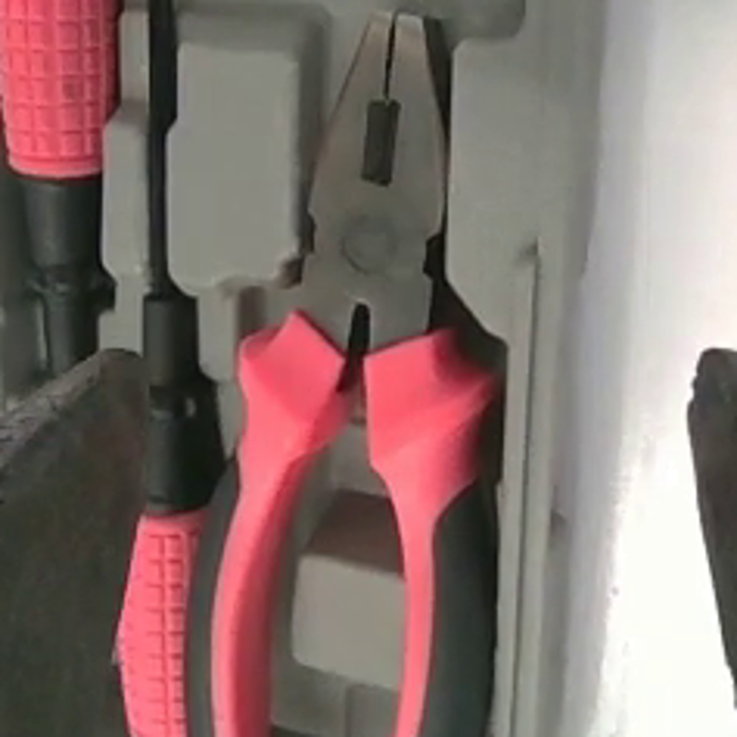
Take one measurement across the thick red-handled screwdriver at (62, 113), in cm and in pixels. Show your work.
Real span ≈ 2.0 cm
Endpoints: (1, 113), (110, 113)
Span in pixels = 110 − 1 = 109 px
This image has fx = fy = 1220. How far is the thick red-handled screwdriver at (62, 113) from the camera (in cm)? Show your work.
Depth = focal length × real span ÷ span in pixels = 1220 × 2.0 ÷ 109 = 22.4 cm
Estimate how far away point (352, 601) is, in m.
0.222
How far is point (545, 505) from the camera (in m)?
0.200
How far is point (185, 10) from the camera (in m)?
0.217
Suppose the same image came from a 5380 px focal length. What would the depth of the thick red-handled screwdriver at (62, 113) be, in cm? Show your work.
Depth = focal length × real span ÷ span in pixels = 5380 × 2.0 ÷ 109 = 98.7 cm
